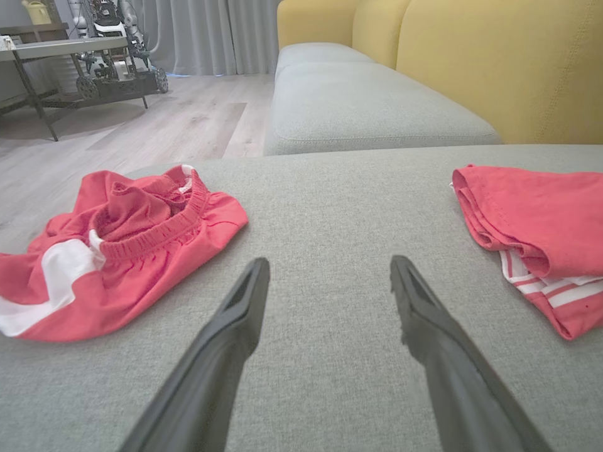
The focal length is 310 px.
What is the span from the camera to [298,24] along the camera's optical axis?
2.407 metres

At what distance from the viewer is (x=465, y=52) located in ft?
2.838

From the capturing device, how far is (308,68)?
1.263m

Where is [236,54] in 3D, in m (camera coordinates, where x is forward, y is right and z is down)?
(3.271, -0.695, -1.828)

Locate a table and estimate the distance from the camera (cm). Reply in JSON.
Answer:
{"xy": [44, 46], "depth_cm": 151.6}

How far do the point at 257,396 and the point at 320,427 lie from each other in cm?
4.1

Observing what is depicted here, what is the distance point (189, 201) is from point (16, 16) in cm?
322.1

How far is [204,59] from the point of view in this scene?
10.779ft

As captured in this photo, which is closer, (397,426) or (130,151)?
(397,426)

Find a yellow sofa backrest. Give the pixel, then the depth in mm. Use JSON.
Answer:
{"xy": [541, 63], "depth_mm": 590}

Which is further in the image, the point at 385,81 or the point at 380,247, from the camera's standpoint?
the point at 385,81

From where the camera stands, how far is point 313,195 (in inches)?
14.01

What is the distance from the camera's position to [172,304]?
0.802 feet

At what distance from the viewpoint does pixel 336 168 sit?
423 millimetres

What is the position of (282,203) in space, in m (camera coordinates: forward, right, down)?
(0.346, -0.021, -0.026)

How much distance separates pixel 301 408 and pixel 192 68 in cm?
381.6

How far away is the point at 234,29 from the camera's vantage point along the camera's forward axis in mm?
3142

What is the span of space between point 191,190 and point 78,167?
139.3cm

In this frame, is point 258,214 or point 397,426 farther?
point 258,214
